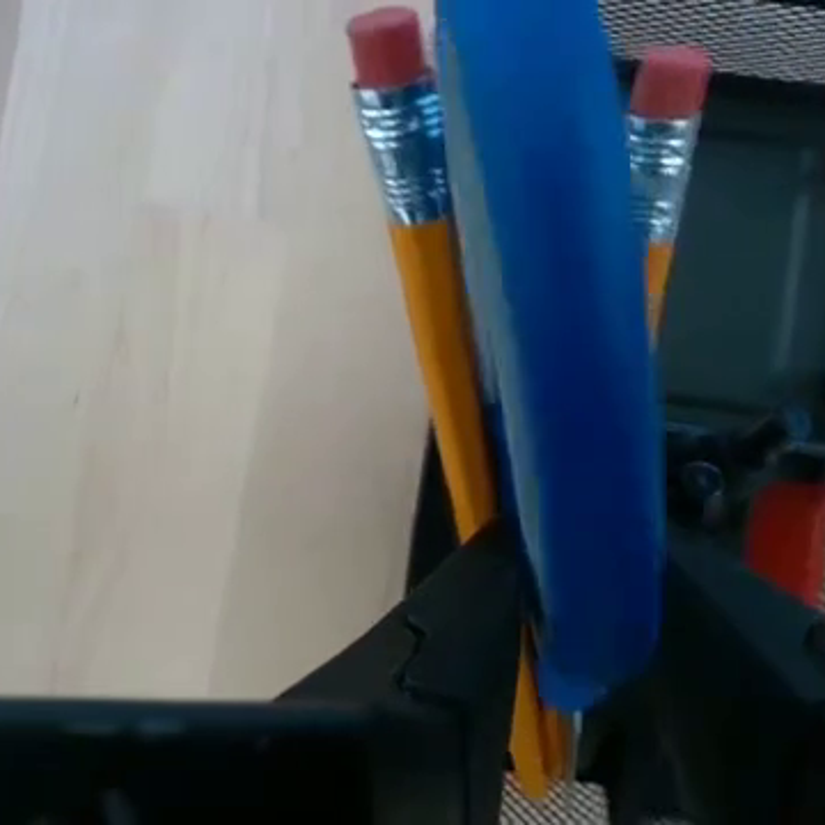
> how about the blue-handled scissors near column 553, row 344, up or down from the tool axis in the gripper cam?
up
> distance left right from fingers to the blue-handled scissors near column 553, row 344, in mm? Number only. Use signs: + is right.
-5
